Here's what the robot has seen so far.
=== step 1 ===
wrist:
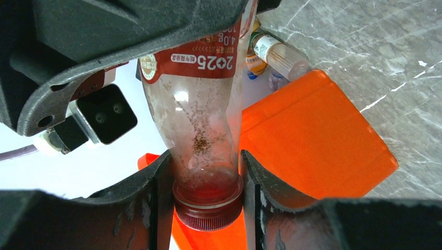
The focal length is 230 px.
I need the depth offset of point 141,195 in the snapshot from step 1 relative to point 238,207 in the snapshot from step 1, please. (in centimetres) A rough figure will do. -5 cm
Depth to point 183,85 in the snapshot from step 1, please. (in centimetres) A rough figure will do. 9 cm
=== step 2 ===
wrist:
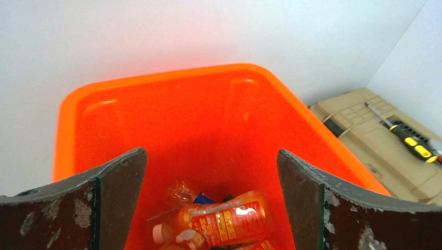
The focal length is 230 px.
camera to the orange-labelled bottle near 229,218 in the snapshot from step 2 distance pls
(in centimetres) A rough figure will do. 33 cm
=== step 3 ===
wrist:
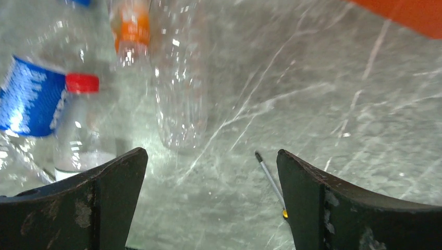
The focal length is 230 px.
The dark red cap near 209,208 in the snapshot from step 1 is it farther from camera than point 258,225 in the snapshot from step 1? yes
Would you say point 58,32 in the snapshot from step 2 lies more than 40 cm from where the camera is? no
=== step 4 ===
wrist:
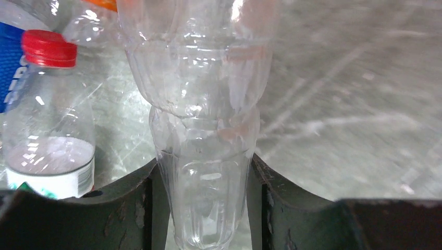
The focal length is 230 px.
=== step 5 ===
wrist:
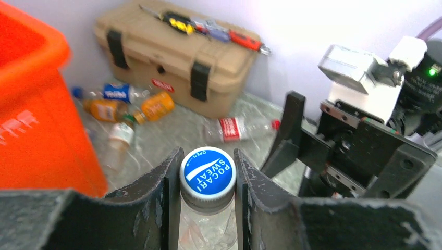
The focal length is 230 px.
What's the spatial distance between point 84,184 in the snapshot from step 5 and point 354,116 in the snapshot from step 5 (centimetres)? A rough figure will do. 46 cm
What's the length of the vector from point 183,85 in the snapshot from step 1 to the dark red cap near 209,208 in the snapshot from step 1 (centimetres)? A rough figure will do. 7 cm
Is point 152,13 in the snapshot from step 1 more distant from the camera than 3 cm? yes
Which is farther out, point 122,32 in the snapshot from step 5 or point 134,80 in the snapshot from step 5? point 134,80 in the snapshot from step 5
